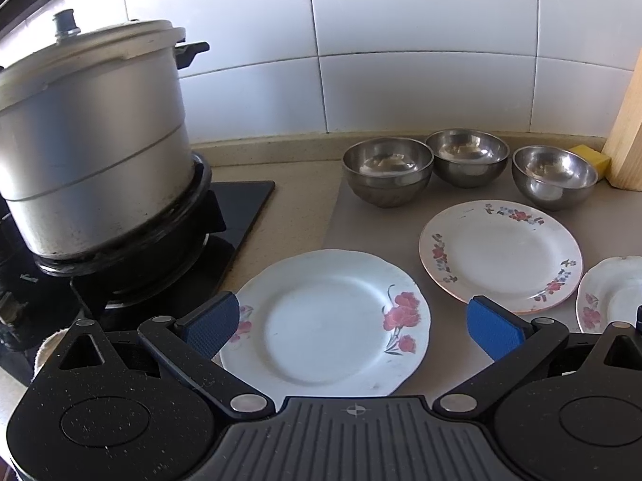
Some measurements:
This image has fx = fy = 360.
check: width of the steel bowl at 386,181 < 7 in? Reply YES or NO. YES.
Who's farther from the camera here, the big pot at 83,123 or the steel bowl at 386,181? The steel bowl.
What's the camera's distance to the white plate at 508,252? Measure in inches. 13.6 in.
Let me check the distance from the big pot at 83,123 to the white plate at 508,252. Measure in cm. 41.1 cm.
